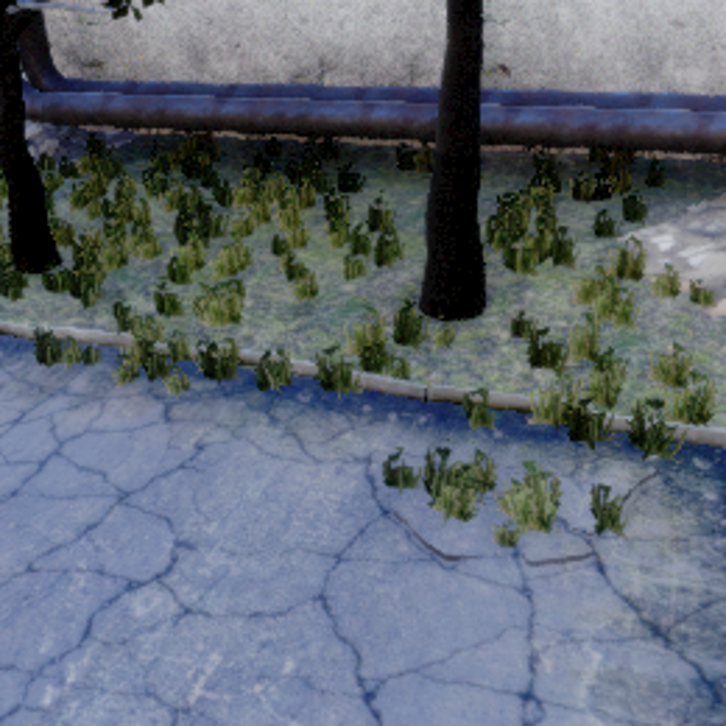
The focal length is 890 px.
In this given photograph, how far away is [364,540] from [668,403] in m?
3.27

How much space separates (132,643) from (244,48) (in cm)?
1220

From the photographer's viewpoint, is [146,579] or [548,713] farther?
[146,579]

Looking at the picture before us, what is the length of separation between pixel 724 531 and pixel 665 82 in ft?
29.8

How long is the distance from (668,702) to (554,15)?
436 inches

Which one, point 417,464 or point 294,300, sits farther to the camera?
point 294,300

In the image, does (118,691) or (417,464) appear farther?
(417,464)

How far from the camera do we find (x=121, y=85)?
15637 millimetres

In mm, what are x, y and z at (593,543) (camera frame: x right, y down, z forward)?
(1660, 1256, 6930)

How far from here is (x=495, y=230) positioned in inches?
450

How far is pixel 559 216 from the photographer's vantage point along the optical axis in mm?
12483

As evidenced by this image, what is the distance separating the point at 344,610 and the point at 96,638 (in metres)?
1.69

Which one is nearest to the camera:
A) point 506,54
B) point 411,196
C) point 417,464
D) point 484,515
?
point 484,515

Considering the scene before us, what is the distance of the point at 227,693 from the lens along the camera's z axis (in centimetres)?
586

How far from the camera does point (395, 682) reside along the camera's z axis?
19.4 feet

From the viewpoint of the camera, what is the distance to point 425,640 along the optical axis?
20.3 feet

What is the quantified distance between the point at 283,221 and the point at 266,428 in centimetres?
494

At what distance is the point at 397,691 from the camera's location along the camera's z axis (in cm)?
586

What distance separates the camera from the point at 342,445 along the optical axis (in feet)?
26.4

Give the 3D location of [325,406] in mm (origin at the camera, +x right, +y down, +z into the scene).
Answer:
(-380, 354, 8582)

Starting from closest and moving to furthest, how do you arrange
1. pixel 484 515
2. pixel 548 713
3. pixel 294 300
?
pixel 548 713 < pixel 484 515 < pixel 294 300

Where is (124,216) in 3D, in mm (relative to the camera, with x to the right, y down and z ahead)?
(-3565, -2222, 12884)

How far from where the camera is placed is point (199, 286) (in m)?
11.0
